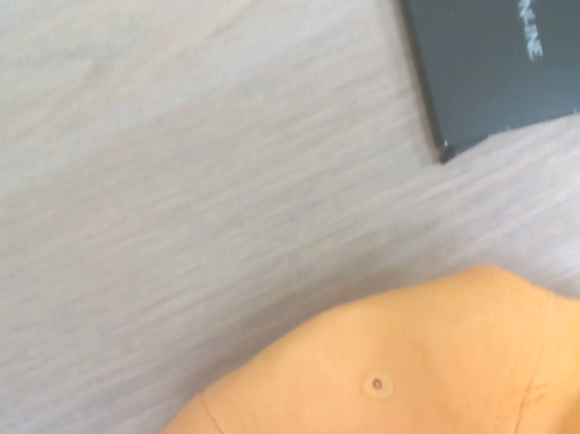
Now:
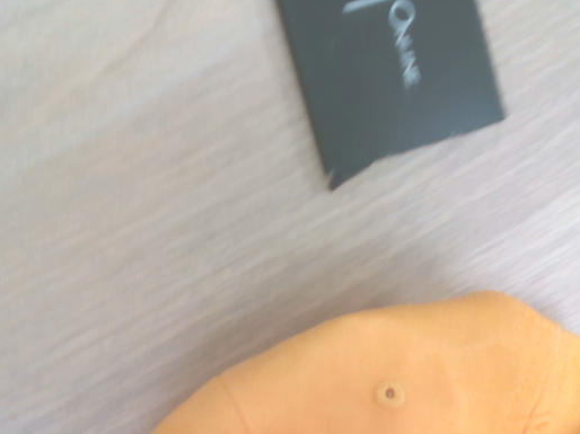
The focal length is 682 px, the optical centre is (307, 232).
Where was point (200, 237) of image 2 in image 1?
[302, 209]
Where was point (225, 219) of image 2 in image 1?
[329, 191]
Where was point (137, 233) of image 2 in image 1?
[238, 203]
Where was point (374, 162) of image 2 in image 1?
[487, 137]
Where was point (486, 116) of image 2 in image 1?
out of view
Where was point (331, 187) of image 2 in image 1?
[441, 160]
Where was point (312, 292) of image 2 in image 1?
[416, 271]
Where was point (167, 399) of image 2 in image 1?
hidden
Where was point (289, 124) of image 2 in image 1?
[400, 93]
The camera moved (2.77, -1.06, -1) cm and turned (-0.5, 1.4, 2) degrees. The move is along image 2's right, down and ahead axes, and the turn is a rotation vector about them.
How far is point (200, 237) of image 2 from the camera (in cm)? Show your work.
In image 1: (302, 209)
Lens distortion: small
Without the rotation = (302, 209) rotated by (0.5, -1.4, -2) degrees = (284, 204)
Parallax in x = 284 − 200 = 84 px
Pixels from centre = 284 − 307 = -23 px
Depth = (focal length × move right − pixels from centre × move ahead) ÷ parallax = (682 × 2.77 − (-23) × (-1)) ÷ 84 = (1889.14 − 23) ÷ 84 = 1866.14 ÷ 84 = 22.2 cm
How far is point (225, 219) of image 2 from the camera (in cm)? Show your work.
In image 1: (329, 191)
Lens distortion: small
Without the rotation = (329, 191) rotated by (0.5, -1.4, -2) degrees = (311, 185)
Parallax in x = 311 − 225 = 86 px
Pixels from centre = 311 − 307 = 4 px
Depth = (focal length × move right − pixels from centre × move ahead) ÷ parallax = (682 × 2.77 − 4 × (-1)) ÷ 86 = (1889.14 − (-4)) ÷ 86 = 1893.14 ÷ 86 = 22.0 cm
